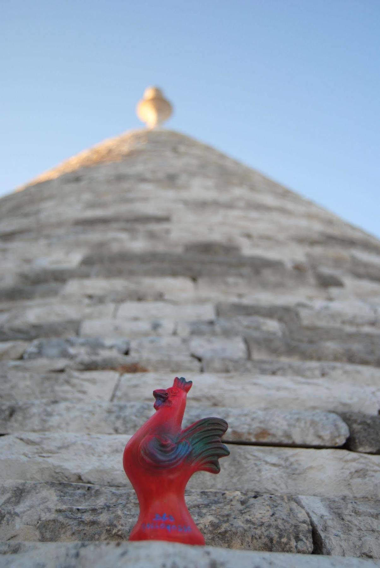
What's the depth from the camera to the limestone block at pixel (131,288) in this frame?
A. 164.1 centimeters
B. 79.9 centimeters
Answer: A. 164.1 centimeters
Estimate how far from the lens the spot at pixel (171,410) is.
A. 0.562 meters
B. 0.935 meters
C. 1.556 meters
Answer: B. 0.935 meters
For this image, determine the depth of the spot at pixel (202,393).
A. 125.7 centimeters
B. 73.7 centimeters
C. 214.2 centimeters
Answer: A. 125.7 centimeters
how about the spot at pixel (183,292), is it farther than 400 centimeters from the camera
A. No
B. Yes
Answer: A. No
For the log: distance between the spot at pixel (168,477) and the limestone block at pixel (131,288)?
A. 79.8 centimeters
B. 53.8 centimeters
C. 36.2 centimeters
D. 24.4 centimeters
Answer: A. 79.8 centimeters
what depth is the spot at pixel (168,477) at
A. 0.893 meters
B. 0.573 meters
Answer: A. 0.893 meters
